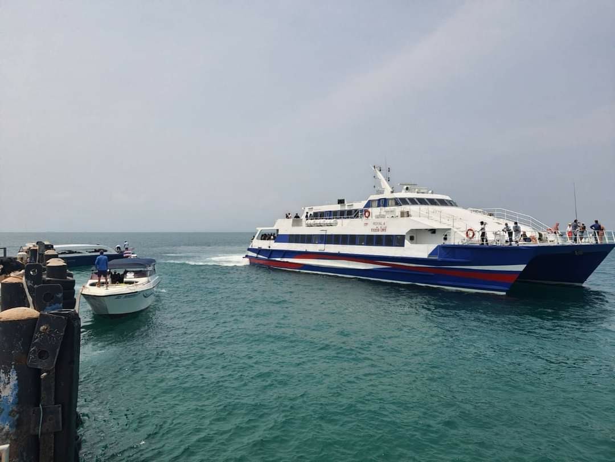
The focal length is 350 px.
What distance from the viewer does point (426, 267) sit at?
26219 millimetres

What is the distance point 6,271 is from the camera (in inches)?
677

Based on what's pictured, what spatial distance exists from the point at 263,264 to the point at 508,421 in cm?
3412

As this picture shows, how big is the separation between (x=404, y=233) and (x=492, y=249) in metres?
6.44

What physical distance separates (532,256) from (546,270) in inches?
280

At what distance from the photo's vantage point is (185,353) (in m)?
13.6

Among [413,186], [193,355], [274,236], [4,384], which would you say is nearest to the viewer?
[4,384]

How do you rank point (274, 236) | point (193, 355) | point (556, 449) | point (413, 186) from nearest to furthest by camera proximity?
point (556, 449) → point (193, 355) → point (413, 186) → point (274, 236)

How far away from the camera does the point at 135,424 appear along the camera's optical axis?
8.80 meters

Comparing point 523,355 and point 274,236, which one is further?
point 274,236

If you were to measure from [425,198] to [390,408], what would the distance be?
931 inches

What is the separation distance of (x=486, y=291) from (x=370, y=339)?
12917 millimetres

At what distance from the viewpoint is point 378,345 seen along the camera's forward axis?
1464 cm

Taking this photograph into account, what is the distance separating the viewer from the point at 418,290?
25.7 m

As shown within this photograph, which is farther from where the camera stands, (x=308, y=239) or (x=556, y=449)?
(x=308, y=239)

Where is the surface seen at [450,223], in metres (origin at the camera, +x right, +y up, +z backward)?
(10.89, 0.59, -26.62)

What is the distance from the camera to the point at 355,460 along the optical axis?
24.8 feet

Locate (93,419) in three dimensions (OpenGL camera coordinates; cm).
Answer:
(-551, -484, -896)

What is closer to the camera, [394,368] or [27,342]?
[27,342]

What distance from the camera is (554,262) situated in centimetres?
2636

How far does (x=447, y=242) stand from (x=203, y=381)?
20.3m

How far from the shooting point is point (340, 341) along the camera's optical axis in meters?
15.2

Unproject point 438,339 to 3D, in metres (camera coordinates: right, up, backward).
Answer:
(5.80, -4.77, -15.41)
